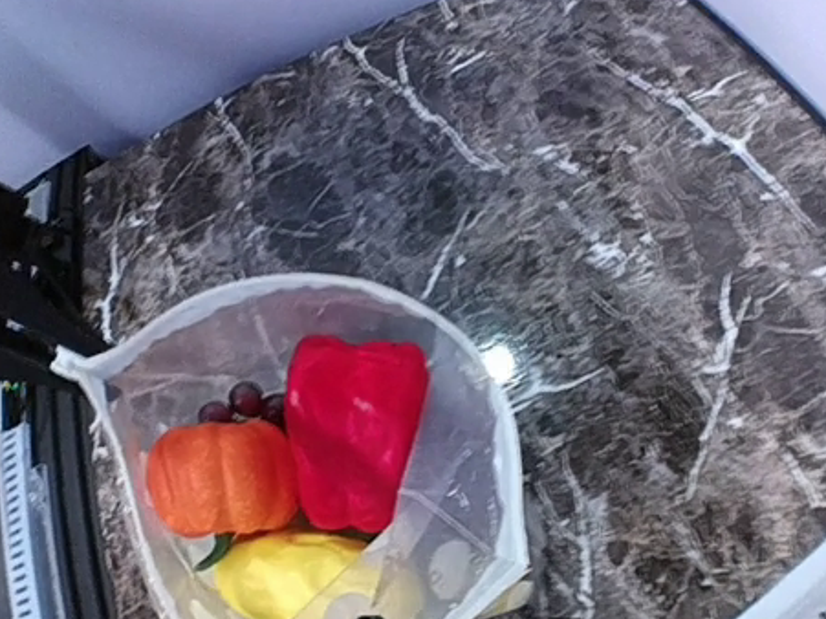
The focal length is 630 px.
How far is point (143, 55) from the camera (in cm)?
61.4
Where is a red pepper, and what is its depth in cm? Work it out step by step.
Pixel: (354, 396)
Edge pixels: (344, 528), (361, 345)
Apparent size = √((361 - 344)² + (528 - 345)²) = 184 px
Real size ≈ 8.2 cm
Distance from the camera = focal length · real size / apparent size = 630 · 8.2 / 184 = 28.1 cm
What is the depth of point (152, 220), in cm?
58.4
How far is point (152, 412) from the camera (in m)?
0.260
